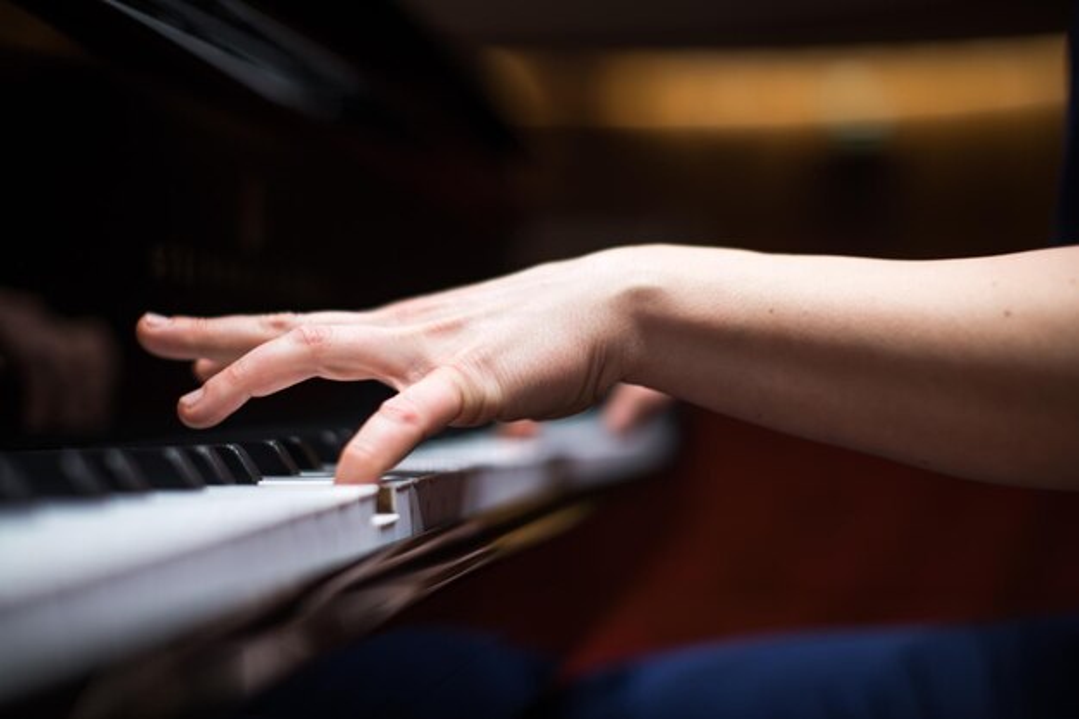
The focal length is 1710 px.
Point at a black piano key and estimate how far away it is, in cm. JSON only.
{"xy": [166, 468], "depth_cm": 61.1}
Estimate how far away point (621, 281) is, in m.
0.711
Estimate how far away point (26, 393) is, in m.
0.717
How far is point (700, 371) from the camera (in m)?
0.721
